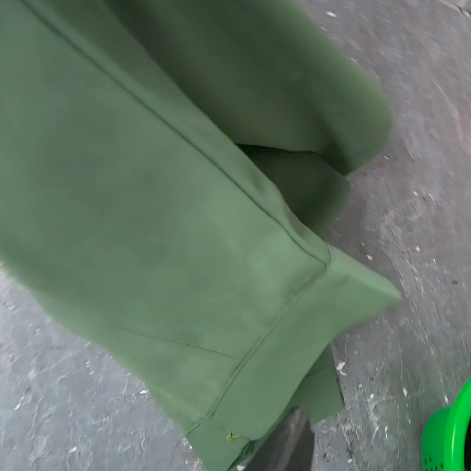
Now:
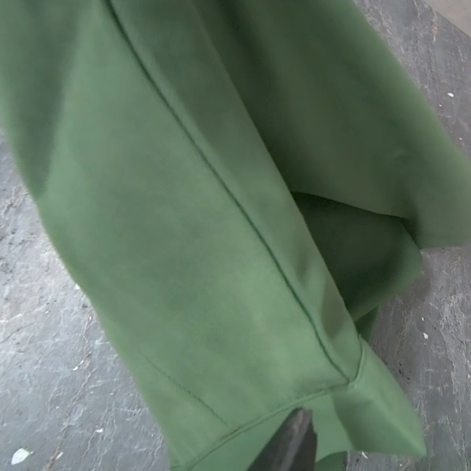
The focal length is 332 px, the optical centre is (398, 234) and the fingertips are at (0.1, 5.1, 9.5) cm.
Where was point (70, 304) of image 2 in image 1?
out of view
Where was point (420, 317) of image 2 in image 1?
[360, 243]
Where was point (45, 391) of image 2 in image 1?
out of view
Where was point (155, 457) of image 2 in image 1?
[143, 449]
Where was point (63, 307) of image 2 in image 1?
out of view
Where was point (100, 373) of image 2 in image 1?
[49, 401]
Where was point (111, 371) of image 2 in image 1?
[60, 395]
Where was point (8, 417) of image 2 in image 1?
out of view
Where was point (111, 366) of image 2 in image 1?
[58, 390]
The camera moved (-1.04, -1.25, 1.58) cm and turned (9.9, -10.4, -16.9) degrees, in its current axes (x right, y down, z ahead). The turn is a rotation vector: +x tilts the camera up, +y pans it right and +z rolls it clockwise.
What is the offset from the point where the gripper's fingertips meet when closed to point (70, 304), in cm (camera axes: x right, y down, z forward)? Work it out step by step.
Match in image 1: out of view, so can't triangulate
Estimated depth ≈ 23.2 cm
Right of the camera ≈ -23.0 cm
Down from the camera ≈ 4.5 cm
Offset = (right, down, depth) − fingertips = (-23.0, 4.5, 23.2) − (0.1, 5.1, 9.5) = (-23.1, -0.6, 13.7) cm
Between the fingers? no
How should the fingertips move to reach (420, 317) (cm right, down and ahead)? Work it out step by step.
Match in image 1: (360, 243)
Lens distortion: small, but non-square pixels can throw off triangulation
Estimated depth ≈ 35.1 cm
Right of the camera ≈ 2.3 cm
Down from the camera ≈ 8.2 cm
Offset = (right, down, depth) − fingertips = (2.3, 8.2, 35.1) − (0.1, 5.1, 9.5) = (2.2, 3.1, 25.6) cm
Between the fingers? no
